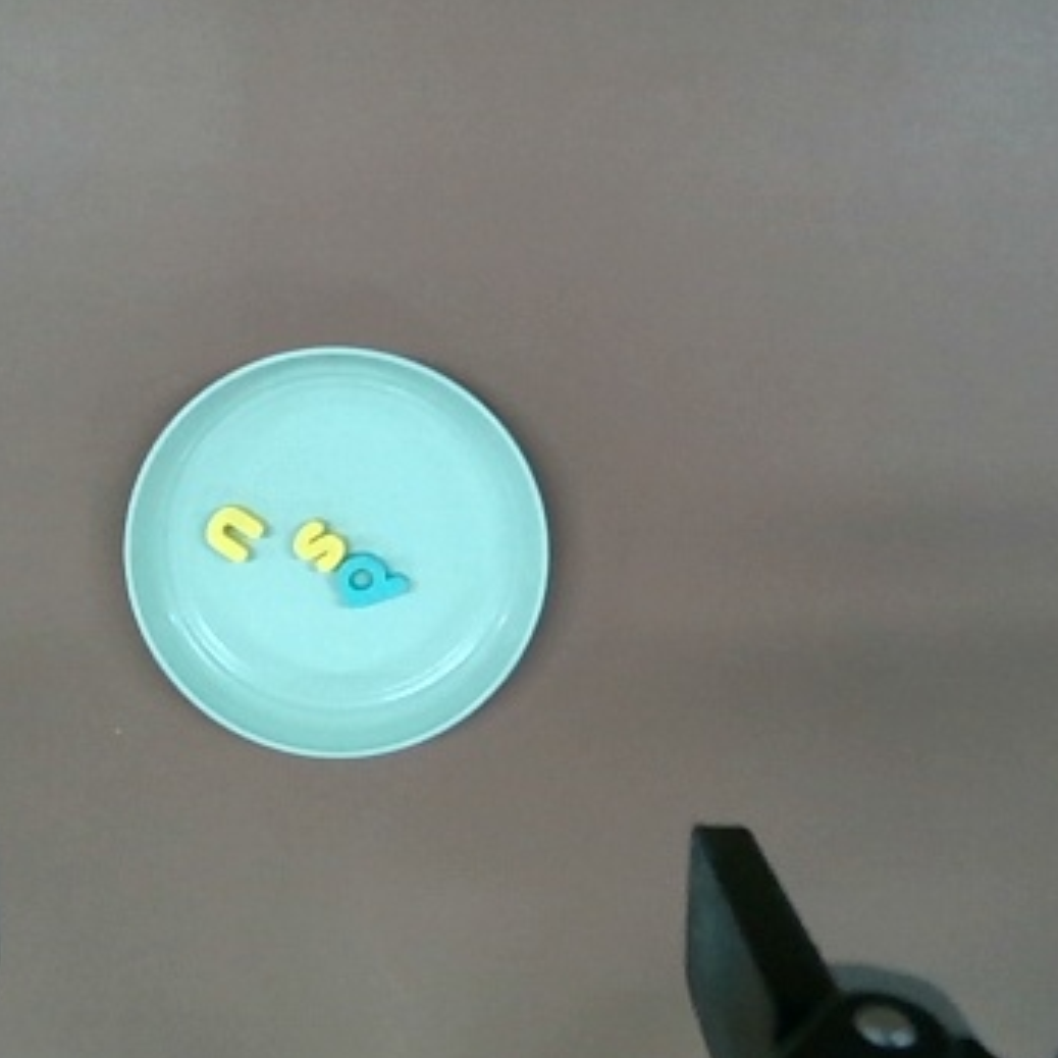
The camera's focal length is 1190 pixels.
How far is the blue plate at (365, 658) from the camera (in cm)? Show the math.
Actual span ≈ 19.8 cm
Edge pixels: (126, 553), (545, 553)
Span in pixels = 545 − 126 = 419 px
Depth = focal length × actual span ÷ span in pixels = 1190 × 19.8 ÷ 419 = 56.2 cm
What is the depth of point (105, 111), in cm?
54.9
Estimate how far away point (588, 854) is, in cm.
60.3
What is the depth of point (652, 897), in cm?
60.6
